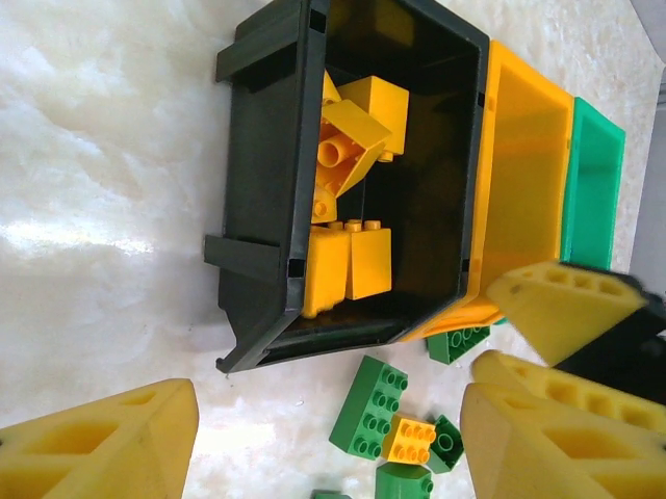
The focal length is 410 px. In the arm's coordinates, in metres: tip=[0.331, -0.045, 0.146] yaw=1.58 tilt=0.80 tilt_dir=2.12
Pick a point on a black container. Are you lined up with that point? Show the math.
Black container: pixel (414, 44)
Spot straight below the gripper: (144, 307)
Error right in the picture ≈ 0.117 m
Error up in the picture ≈ 0.134 m
Picture right, in the arm's axes = (cos(yaw), sin(yaw)) = (cos(1.58), sin(1.58)) = (-0.009, 1.000)
Picture up, in the arm's axes = (-sin(yaw), cos(yaw)) = (-1.000, -0.009)
Move = error right · picture right + error up · picture up = 0.117 · (-0.009, 1.000) + 0.134 · (-1.000, -0.009) = (-0.135, 0.116) m
Target = tip + move = (0.331, -0.045) + (-0.135, 0.116) = (0.196, 0.071) m
Length of the move = √((-0.135)² + 0.116²) = 0.178 m
Lined up (within 0.02 m)? 0.178 ≥ 0.02, so no
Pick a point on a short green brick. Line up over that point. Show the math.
Short green brick: pixel (447, 347)
Spot straight below the gripper: (144, 307)
Error right in the picture ≈ 0.217 m
Error up in the picture ≈ -0.057 m
Picture right, in the arm's axes = (cos(yaw), sin(yaw)) = (cos(1.58), sin(1.58)) = (-0.009, 1.000)
Picture up, in the arm's axes = (-sin(yaw), cos(yaw)) = (-1.000, -0.009)
Move = error right · picture right + error up · picture up = 0.217 · (-0.009, 1.000) + (-0.057) · (-1.000, -0.009) = (0.055, 0.218) m
Target = tip + move = (0.331, -0.045) + (0.055, 0.218) = (0.386, 0.173) m
Length of the move = √(0.055² + 0.218²) = 0.225 m
Lined up before the move (within 0.02 m)? 0.225 ≥ 0.02, so no
